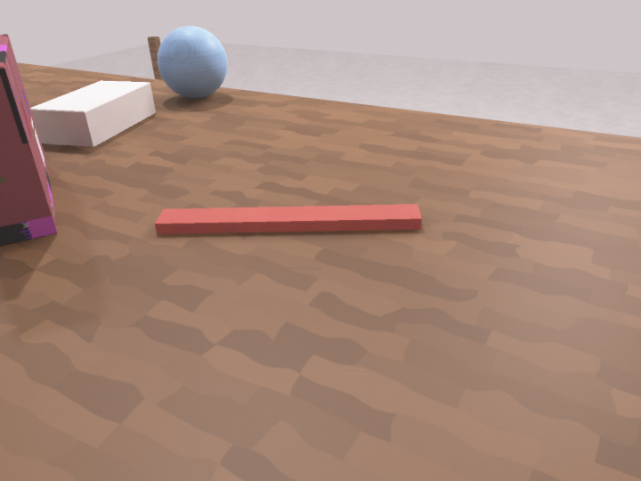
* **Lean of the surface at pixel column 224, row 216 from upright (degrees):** 90
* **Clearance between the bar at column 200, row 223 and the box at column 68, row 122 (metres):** 0.153
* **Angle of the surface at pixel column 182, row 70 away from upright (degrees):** 1
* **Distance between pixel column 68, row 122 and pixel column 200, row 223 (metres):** 0.196
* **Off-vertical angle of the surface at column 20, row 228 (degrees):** 0
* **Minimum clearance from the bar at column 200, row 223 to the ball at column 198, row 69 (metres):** 0.241
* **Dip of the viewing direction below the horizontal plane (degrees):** 30
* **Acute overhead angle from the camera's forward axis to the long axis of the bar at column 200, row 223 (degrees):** 88
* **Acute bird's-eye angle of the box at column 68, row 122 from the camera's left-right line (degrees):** 75
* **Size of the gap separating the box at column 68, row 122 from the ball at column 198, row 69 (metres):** 0.028
